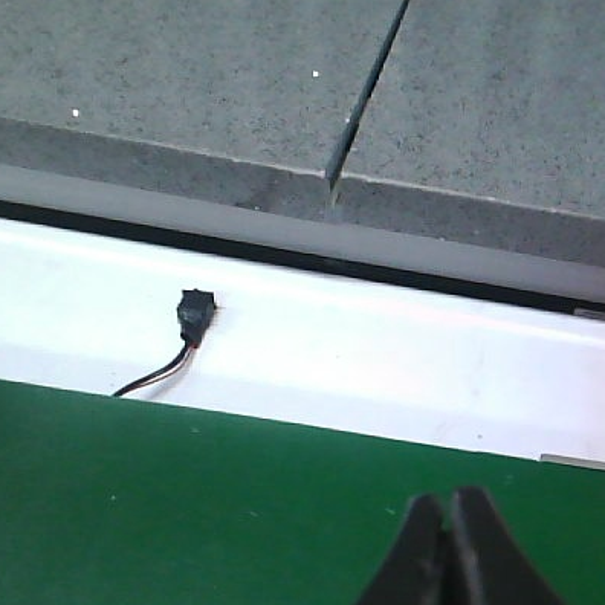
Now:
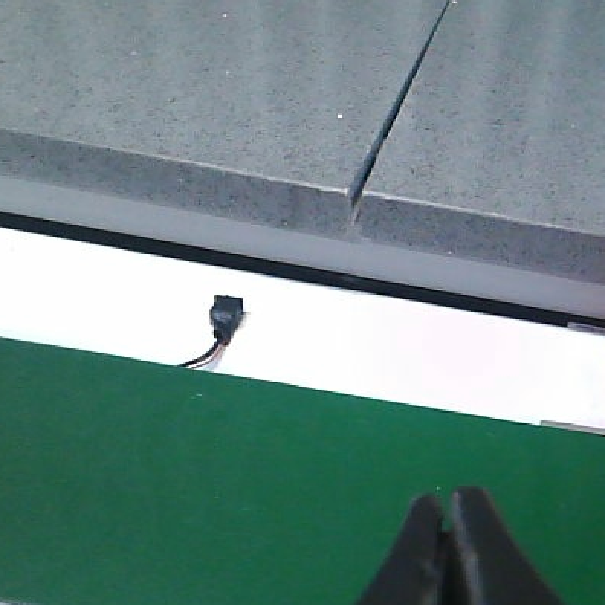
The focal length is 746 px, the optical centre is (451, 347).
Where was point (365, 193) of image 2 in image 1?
[344, 175]
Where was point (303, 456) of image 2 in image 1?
[274, 509]
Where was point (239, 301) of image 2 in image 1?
[209, 296]
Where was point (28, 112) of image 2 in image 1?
out of view
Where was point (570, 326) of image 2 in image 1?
[577, 313]
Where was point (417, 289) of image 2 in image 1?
[407, 273]
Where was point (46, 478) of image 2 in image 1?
out of view
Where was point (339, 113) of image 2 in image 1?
[315, 70]
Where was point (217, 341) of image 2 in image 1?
[186, 345]
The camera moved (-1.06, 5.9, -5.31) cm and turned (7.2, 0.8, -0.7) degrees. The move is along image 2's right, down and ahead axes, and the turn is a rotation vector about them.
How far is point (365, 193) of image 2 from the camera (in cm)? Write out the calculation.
Match in image 1: (344, 175)
Lens distortion: small
Without the rotation = (344, 175) rotated by (-7.2, -0.8, 0.7) degrees = (337, 270)
Disparity in y = 270 - 193 = 77 px
Pixels from centre = 270 - 347 = -77 px
Depth = (focal length * move down - pixels from centre * move ahead) / disparity = (746 * 5.9 - (-77) * (-5.31)) / 77 = (4401.4 - 408.87) / 77 = 3992.53 / 77 = 51.9 cm
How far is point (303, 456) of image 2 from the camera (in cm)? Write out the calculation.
Match in image 1: (274, 509)
Lens distortion: small
Without the rotation = (274, 509) rotated by (-7.2, -0.8, 0.7) degrees = (254, 609)
Disparity in y = 609 - 456 = 153 px
Pixels from centre = 609 - 347 = 262 px
Depth = (focal length * move down - pixels from centre * move ahead) / disparity = (746 * 5.9 - 262 * (-5.31)) / 153 = (4401.4 - (-1391.22)) / 153 = 5792.62 / 153 = 37.9 cm
